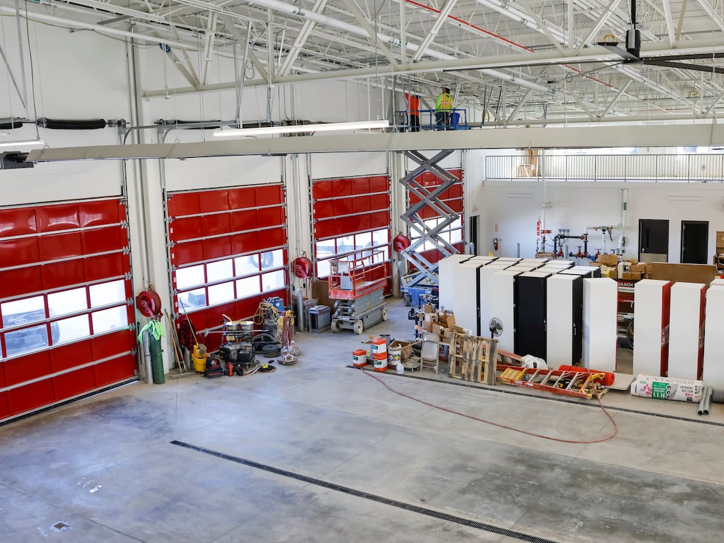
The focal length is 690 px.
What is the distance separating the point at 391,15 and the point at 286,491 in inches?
379

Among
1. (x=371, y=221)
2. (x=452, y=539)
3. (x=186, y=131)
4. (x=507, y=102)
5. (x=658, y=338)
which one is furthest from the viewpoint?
(x=507, y=102)

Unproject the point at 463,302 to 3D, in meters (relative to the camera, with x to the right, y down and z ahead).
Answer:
(2.29, 0.69, 15.40)

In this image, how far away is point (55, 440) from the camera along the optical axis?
11882 mm

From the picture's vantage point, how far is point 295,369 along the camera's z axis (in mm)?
15138

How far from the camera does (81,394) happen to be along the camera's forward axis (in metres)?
14.0

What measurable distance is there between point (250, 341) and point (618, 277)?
9.73 m

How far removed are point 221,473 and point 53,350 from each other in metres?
5.11

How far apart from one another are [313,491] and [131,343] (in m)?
6.89

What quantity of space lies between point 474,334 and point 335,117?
8442 mm

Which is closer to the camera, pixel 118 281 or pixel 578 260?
pixel 118 281

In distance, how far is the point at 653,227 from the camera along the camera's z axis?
79.0 feet

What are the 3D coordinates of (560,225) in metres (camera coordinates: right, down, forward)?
(7.63, -1.75, 26.12)

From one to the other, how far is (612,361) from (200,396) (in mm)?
8117

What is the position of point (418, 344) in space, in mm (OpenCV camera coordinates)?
(1283, 1634, 15523)

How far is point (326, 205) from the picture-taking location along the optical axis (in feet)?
65.5

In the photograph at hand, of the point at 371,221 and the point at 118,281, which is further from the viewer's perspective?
the point at 371,221

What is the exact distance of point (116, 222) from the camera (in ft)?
47.2

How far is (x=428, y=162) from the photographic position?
64.1 feet

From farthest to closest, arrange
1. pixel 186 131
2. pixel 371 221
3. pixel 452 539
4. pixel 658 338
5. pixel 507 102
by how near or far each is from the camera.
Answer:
pixel 507 102 > pixel 371 221 > pixel 186 131 > pixel 658 338 > pixel 452 539

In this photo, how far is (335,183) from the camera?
20.2m

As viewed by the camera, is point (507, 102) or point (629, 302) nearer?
point (629, 302)

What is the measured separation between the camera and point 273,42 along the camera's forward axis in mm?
13410
